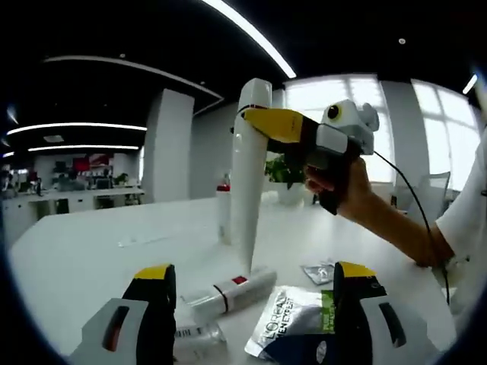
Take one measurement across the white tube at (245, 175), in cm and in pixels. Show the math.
Actual size ~ 2.9 cm
Opposite edges: (231, 174), (263, 177)
Apparent size = sqrt((263 - 231)**2 + (177 - 174)**2) = 32 px
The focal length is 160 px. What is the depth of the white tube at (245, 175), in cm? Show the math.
Distance = focal length * actual size / apparent size = 160 * 2.9 / 32 = 14.5 cm
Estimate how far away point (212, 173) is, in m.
3.47
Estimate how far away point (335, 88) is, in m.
1.88
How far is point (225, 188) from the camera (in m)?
0.35
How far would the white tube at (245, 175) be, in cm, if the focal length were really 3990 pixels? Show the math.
Distance = focal length * actual size / apparent size = 3990 * 2.9 / 32 = 361.6 cm
